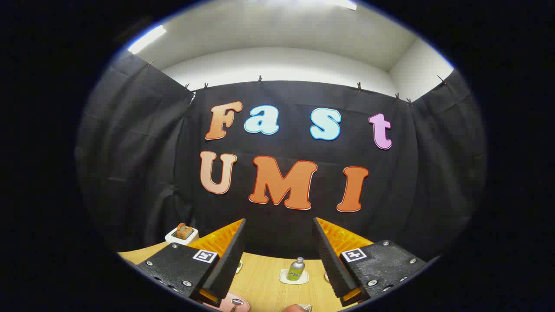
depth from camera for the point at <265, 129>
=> 86.2 cm
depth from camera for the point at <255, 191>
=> 78.7 cm
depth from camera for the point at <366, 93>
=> 85.4 cm
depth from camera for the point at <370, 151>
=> 76.7 cm
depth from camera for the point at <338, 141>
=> 79.9 cm
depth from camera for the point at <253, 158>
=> 82.8 cm
